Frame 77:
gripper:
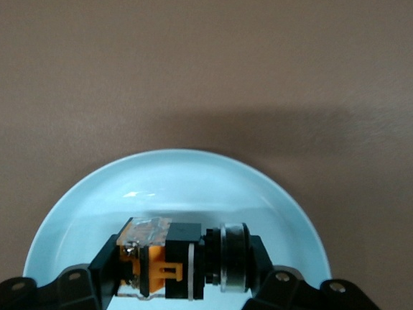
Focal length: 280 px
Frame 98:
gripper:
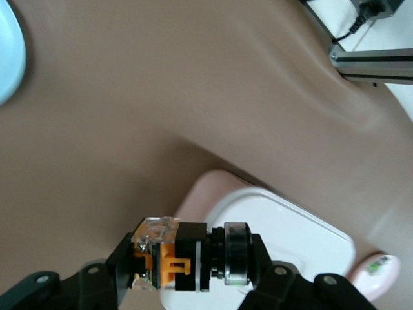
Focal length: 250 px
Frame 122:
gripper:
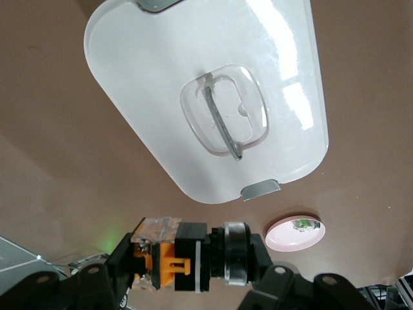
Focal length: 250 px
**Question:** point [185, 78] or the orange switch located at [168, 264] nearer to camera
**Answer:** orange switch located at [168, 264]

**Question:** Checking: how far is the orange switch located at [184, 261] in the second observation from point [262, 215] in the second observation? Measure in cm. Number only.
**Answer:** 24.1

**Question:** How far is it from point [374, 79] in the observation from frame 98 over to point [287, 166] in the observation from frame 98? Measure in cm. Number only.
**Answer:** 22.1

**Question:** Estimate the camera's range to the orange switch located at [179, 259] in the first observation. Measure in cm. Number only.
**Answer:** 13.2

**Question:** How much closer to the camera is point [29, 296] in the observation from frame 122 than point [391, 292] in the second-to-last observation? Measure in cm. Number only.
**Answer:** 78.8

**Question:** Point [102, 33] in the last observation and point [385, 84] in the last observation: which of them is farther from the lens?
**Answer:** point [385, 84] in the last observation

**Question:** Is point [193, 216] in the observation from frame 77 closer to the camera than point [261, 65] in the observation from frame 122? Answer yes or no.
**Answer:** yes

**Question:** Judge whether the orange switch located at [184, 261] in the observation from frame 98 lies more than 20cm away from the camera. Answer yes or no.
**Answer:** no

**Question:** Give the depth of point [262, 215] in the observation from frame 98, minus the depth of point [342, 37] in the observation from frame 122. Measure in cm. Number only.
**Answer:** -5.5

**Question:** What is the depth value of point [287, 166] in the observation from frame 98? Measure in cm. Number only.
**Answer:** 53.9

